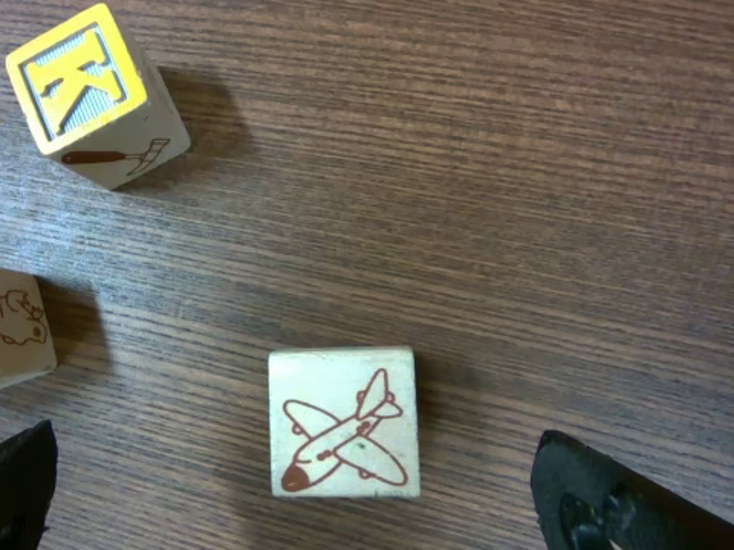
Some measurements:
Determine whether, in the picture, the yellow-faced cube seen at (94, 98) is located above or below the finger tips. Above.
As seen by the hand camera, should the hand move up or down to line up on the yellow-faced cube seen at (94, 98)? Up.
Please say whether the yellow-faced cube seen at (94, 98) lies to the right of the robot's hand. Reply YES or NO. NO.
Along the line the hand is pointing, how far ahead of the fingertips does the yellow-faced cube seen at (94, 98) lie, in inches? 2.0 inches.
